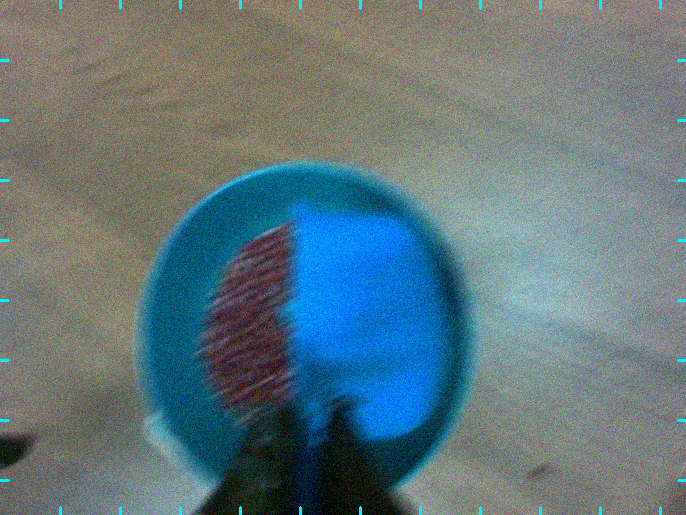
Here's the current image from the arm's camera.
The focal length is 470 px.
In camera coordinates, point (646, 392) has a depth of 0.283 meters.
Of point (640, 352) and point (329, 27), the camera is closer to point (640, 352).
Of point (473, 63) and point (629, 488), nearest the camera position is point (629, 488).
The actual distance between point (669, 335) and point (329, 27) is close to 0.309 meters.
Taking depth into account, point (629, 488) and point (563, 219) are 0.164 meters apart.
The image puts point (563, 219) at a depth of 0.303 meters.
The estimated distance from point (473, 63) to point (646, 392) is 0.237 meters.
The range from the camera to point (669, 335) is 0.285 meters.
